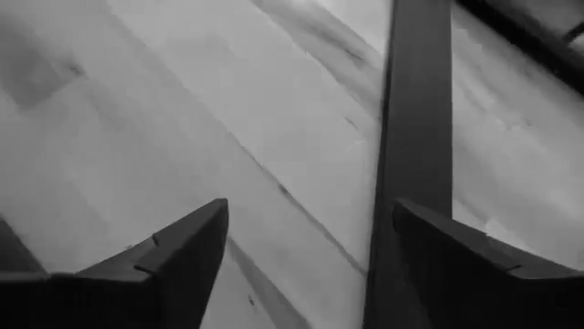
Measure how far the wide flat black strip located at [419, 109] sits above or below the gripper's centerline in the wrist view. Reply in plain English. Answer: Estimate: 0.7 inches up.
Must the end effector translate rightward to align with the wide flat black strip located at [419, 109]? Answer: Yes
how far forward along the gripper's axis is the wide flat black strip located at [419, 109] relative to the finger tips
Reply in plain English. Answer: About 4.8 inches along the axis.
